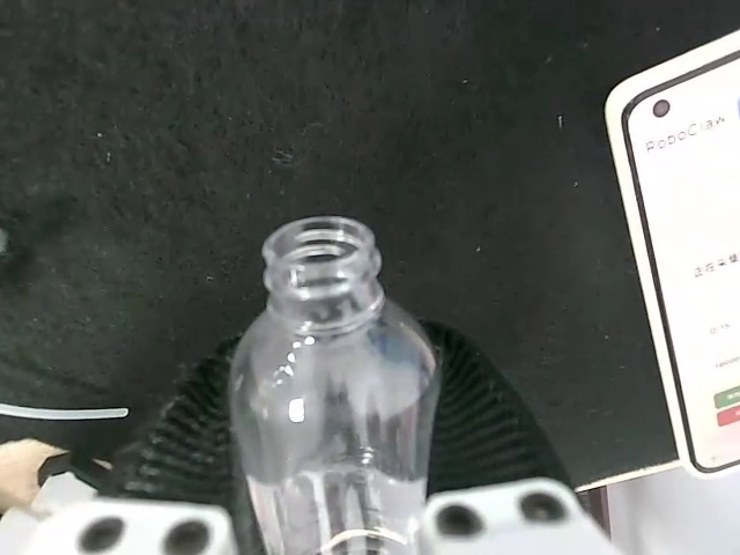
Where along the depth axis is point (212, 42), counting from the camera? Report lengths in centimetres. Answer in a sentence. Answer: In this image, the depth of point (212, 42) is roughly 14.5 centimetres.
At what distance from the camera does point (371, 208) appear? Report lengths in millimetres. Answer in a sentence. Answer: Point (371, 208) appears at a camera distance of 166 millimetres.
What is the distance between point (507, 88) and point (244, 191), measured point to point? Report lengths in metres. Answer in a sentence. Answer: Between point (507, 88) and point (244, 191), the distance is 0.084 metres.
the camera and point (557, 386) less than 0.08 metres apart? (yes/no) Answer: no
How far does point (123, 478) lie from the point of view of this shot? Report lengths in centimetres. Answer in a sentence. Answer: The camera sees point (123, 478) at a depth of 8.3 centimetres.
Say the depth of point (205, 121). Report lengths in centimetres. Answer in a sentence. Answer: In this image, the depth of point (205, 121) is roughly 15.4 centimetres.
